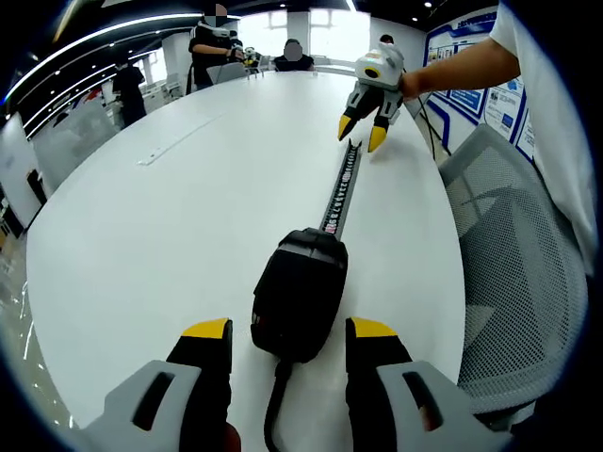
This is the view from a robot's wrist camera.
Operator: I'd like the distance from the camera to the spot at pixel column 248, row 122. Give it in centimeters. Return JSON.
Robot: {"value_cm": 43.6}
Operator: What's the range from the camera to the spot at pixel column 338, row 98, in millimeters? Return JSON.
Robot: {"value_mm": 650}
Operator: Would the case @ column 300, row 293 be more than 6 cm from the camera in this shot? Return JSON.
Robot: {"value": true}
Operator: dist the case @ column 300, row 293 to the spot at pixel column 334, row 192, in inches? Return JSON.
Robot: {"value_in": 7.2}
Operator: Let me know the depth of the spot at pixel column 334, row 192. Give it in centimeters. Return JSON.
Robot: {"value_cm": 25.0}
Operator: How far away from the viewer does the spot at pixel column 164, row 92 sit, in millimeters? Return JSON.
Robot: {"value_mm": 2909}
